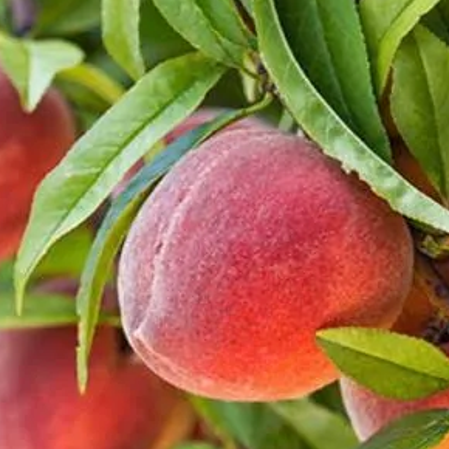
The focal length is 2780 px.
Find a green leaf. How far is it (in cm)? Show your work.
Position in the image: (121, 226)
Edges: (78, 378), (229, 112)
Size in pixels = sqrt((229 - 78)**2 + (378 - 112)**2) = 306 px
Real size ~ 7.8 cm
Distance from the camera = focal length * real size / size in pixels = 2780 * 7.8 / 306 = 70.9 cm
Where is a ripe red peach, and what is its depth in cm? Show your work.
Position in the image: (257, 265)
Edges: (127, 336), (381, 200)
Size in pixels = sqrt((381 - 127)**2 + (336 - 200)**2) = 288 px
Real size ~ 7.0 cm
Distance from the camera = focal length * real size / size in pixels = 2780 * 7.0 / 288 = 67.6 cm
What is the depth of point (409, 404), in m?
0.708
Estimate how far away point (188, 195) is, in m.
0.675
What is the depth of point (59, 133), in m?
0.878
